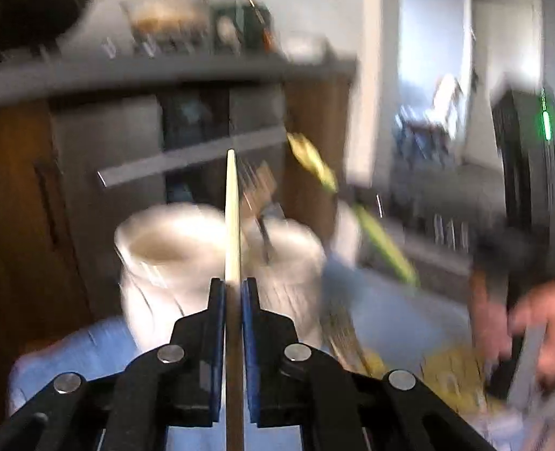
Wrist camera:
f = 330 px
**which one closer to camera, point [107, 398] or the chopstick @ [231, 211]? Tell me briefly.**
Between point [107, 398] and the chopstick @ [231, 211], the one more in the foreground is point [107, 398].

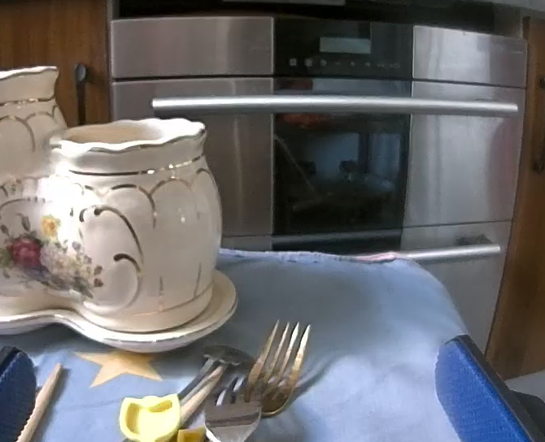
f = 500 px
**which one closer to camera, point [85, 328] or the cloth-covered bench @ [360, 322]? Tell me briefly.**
Between point [85, 328] and the cloth-covered bench @ [360, 322], the one more in the foreground is point [85, 328].

